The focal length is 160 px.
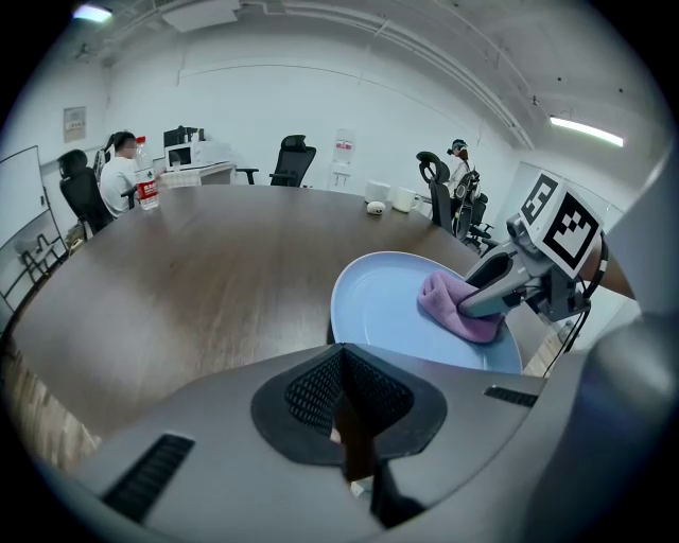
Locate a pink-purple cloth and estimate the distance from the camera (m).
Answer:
(447, 301), 0.183 m

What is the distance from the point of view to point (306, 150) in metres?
1.43

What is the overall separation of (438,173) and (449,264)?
560 mm

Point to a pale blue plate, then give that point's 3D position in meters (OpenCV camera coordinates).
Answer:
(381, 301), at (0.052, 0.043, 0.197)

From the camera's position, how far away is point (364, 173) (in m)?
2.27

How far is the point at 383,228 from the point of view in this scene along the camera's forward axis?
43.3 cm

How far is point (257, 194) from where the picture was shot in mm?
501

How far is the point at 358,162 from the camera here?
2182 millimetres

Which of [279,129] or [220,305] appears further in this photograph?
[279,129]

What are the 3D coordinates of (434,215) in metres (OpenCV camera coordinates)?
(0.421, -0.235, 0.641)

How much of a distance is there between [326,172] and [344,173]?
0.27 metres

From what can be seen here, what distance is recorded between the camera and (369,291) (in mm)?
206

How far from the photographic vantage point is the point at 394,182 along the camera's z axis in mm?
2395

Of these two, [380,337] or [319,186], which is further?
[319,186]

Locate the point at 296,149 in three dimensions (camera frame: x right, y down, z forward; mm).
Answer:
(-472, -1285, 1462)

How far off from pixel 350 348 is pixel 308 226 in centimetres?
30.5

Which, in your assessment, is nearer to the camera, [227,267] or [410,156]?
[227,267]

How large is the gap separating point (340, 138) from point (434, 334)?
8.755 feet

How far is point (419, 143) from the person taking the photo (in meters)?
2.16
